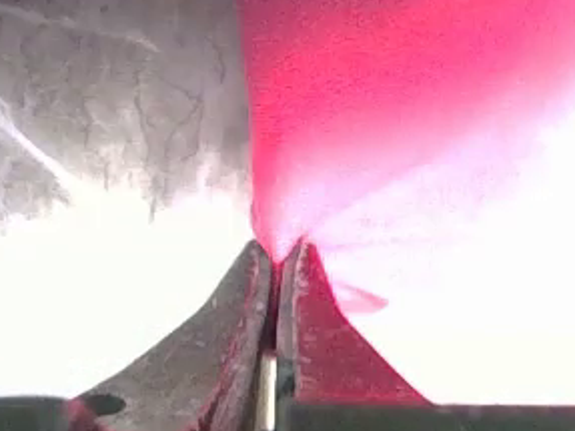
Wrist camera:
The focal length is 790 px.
Of the spot at <135, 325> and the spot at <157, 381>, the one with the larger depth is the spot at <135, 325>.
The spot at <517, 27> lies at roughly 0.197 m from the camera.
Seen from the camera, of the spot at <569, 139> and the spot at <247, 301> the further one is the spot at <569, 139>.
The real-world distance between the spot at <157, 381> and the spot at <569, 139> is approximately 0.156 m.
The spot at <525, 139> has a depth from the camera of 0.205 m.
The distance from the camera to the spot at <185, 223> is 0.203 m.
